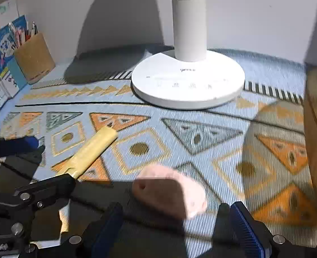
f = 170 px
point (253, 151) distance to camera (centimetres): 14.4
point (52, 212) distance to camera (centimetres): 12.8
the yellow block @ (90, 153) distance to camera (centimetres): 15.8
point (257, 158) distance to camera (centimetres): 13.8
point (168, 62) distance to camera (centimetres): 24.8
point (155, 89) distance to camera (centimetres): 20.2
